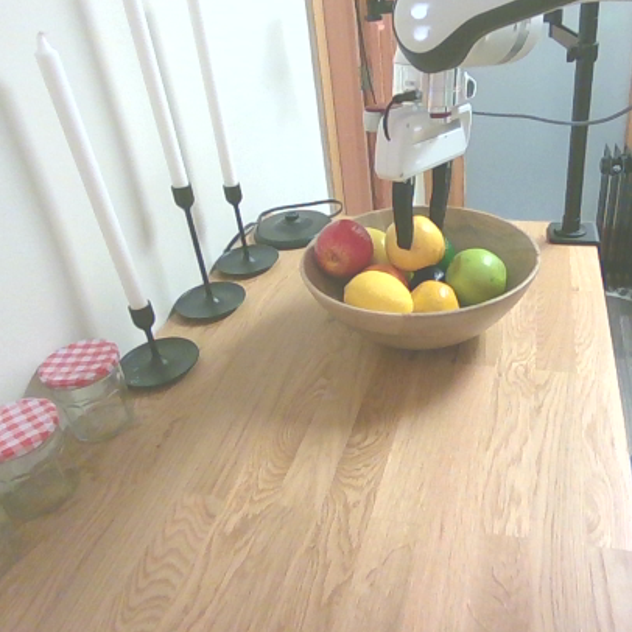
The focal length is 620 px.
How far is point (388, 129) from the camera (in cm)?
68.9
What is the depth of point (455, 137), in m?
0.81
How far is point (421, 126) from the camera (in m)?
0.73
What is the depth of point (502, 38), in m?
0.62
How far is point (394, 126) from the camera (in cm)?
69.0
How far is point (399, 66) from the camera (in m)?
0.72
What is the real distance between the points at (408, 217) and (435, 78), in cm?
16.7
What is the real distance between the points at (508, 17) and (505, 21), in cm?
0.4
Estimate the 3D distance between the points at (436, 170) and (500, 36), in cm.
24.4
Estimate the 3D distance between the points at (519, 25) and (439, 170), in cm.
24.1
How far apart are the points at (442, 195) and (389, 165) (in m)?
0.16
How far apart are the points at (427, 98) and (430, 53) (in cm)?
13.0
